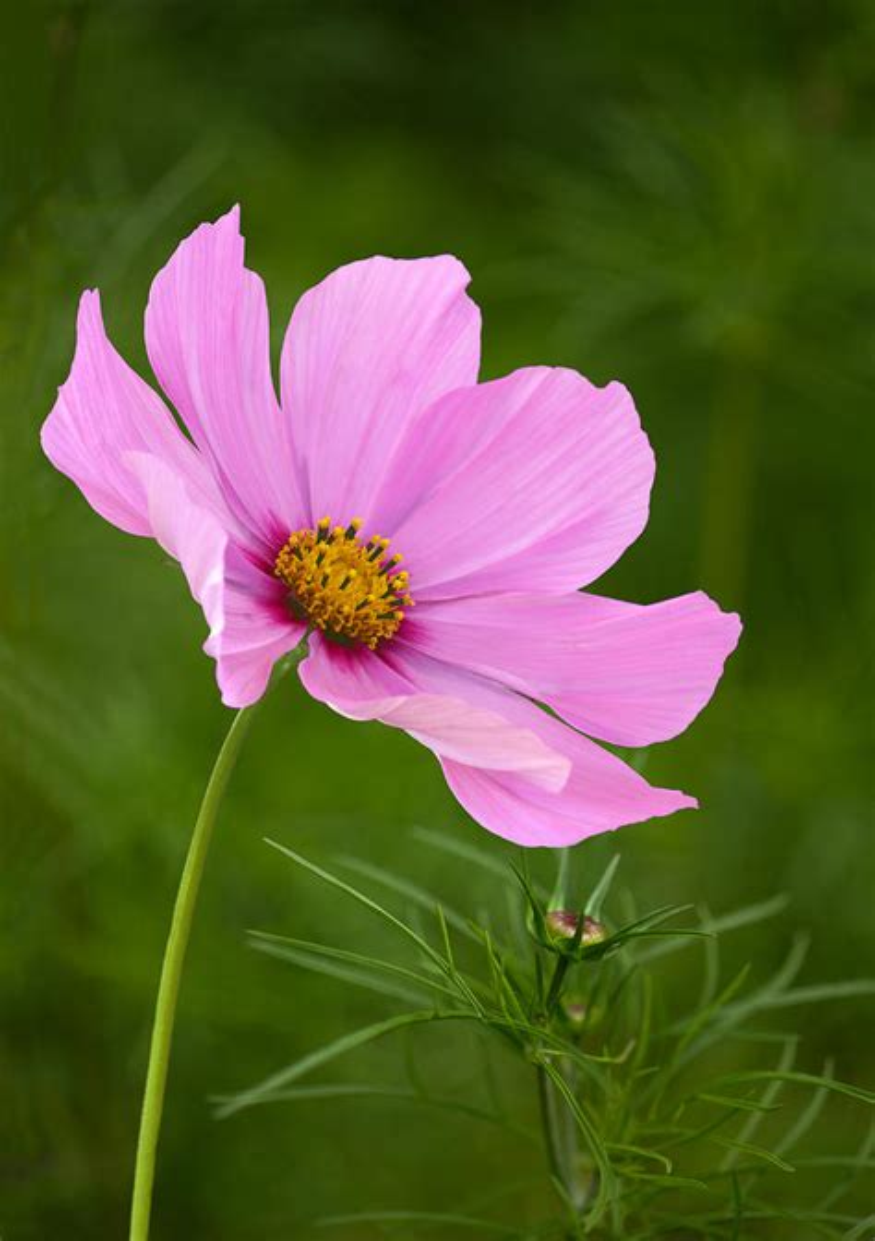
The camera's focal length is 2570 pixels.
Q1. What's the length of the vector from the green stem @ (174, 977) to the flower disc florets @ (344, 582)? Answer in cm. Digits only.
A1. 5.7

Q2. Let me know the depth of the flower disc florets @ (344, 582). Answer in cm. Digits only.
A2. 26.3

Q3. What's the end-to-end length of the pink petal @ (493, 747)? Answer in cm. Digits only.
A3. 3.7

Q4. Camera-to-green leaf @ (325, 1059) range? Answer in cm. Digits only.
A4. 27.2

Q5. Planning a pinch grasp on the flower disc florets @ (344, 582): how wide is it? Answer in cm. Digits only.
A5. 1.4

Q6. From where this photo was taken, how far away is the pink cosmos flower @ (397, 525)? Answer in cm. Digits only.
A6. 27.4

Q7. How long is the pink cosmos flower @ (397, 525), as best you can tell? Answer in cm. Digits only.
A7. 8.0

